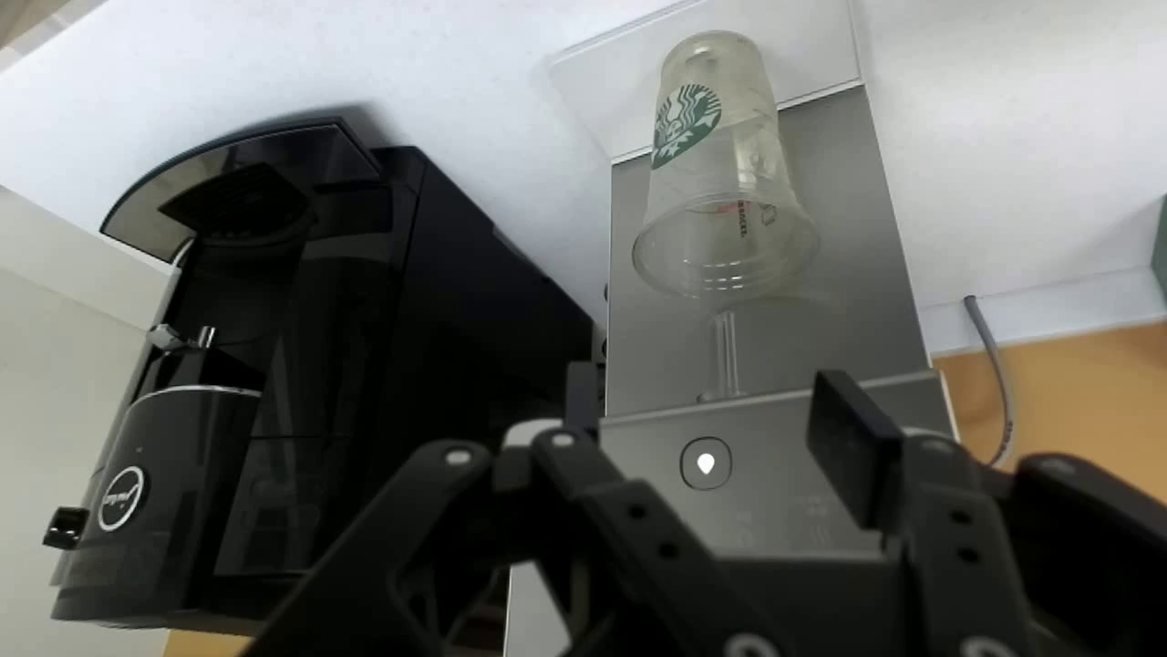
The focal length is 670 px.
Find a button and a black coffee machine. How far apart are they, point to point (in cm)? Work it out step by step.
Button: pixel (707, 462), depth: about 26.6 cm
Black coffee machine: pixel (366, 334), depth: about 44.2 cm
Difference in the image plane: about 20.0 cm
Depth difference = 44.2 - 26.6 = 17.6 cm
Distance = sqrt(difference in the image plane^2 + depth difference^2) = sqrt(20.0^2 + 17.6^2) = 26.6 cm
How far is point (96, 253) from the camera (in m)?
0.844
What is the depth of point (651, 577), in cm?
8.2
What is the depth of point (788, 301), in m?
0.382
